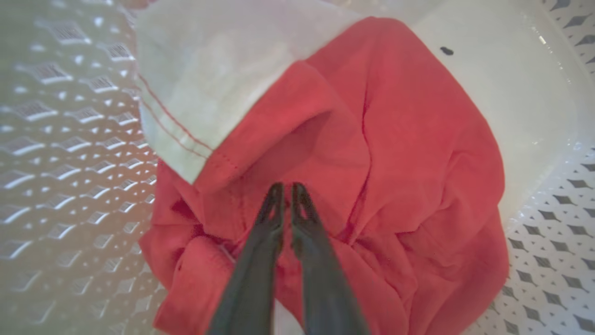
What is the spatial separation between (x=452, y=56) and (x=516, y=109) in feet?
0.179

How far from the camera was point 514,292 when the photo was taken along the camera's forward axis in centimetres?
12.1

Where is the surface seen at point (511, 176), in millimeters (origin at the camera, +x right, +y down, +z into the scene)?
(145, 11, 148)

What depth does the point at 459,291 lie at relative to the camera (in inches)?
4.86

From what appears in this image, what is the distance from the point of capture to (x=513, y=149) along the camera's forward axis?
14.8 cm

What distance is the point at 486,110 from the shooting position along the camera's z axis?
0.486 feet

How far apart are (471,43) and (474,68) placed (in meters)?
0.016

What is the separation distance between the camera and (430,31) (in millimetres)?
144

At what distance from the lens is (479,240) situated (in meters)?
0.124

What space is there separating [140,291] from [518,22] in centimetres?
25.9

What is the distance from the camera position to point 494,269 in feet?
0.399

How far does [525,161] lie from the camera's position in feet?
0.477

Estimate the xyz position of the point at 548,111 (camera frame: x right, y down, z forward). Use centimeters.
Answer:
(16.1, -3.0, 13.7)

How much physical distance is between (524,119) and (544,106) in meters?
0.013

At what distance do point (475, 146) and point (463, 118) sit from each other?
0.64 inches

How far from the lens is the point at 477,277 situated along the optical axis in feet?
0.404

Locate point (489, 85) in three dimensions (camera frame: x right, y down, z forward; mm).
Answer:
(127, -49, 145)

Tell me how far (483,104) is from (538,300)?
117 mm
